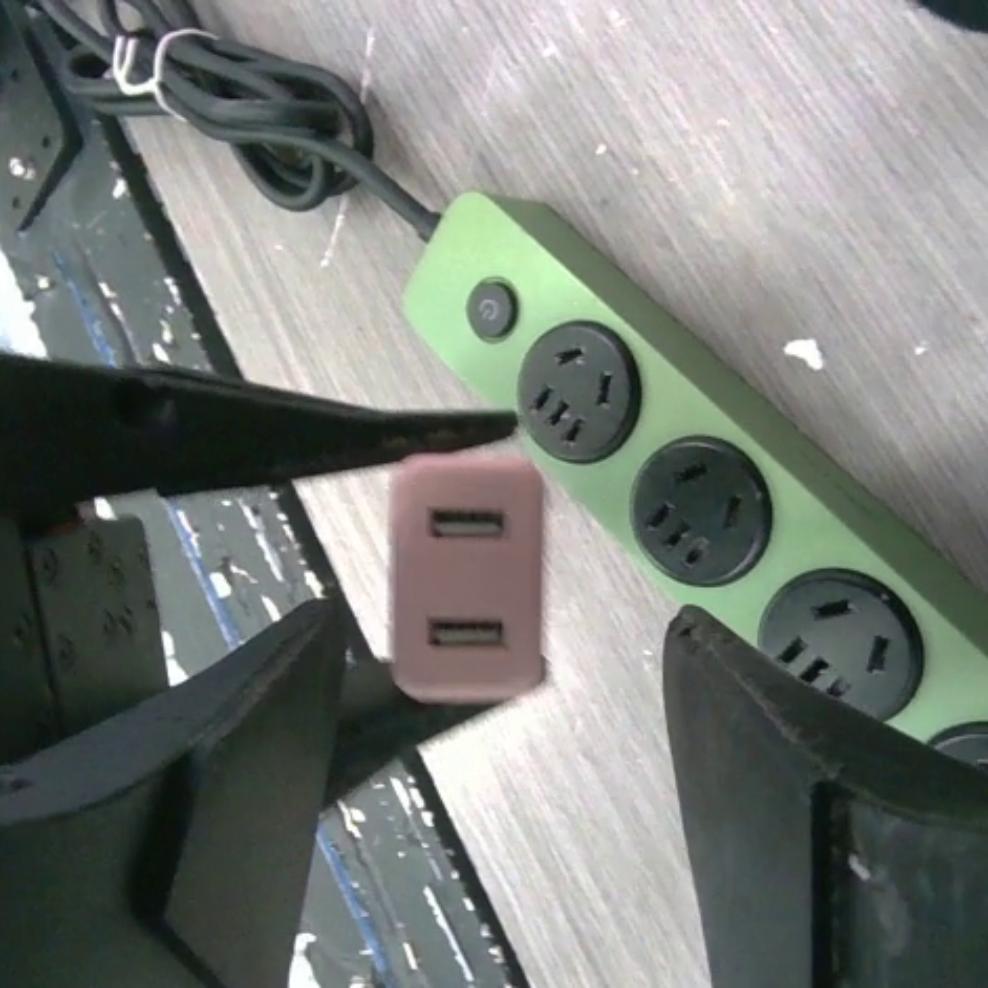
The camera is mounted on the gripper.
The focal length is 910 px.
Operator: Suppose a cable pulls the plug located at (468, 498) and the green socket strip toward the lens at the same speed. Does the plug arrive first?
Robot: yes
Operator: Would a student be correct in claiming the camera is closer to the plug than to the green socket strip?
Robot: yes
